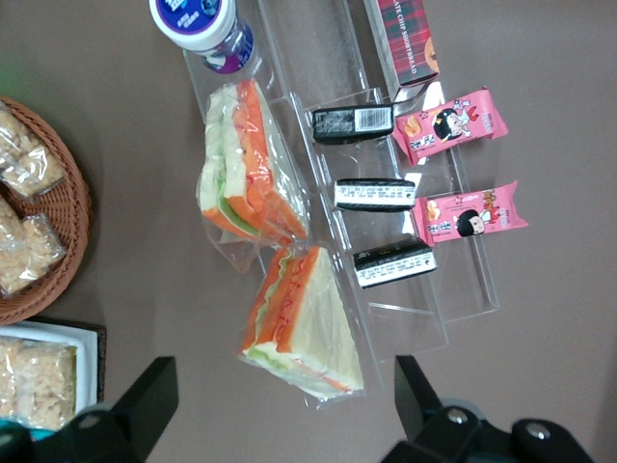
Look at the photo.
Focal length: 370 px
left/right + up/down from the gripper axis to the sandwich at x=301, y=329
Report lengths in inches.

You'd move 0.1 in to the right and 1.0 in down.

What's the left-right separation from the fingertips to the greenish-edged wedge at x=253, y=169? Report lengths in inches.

Approximately 1.2 in to the left.

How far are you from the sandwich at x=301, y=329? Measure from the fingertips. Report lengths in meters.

0.097 m, roughly.

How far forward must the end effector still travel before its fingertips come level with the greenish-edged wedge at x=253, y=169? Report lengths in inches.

Close to 4.2 in.

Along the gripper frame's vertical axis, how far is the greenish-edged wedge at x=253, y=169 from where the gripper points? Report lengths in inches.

Go 3.3 in up.

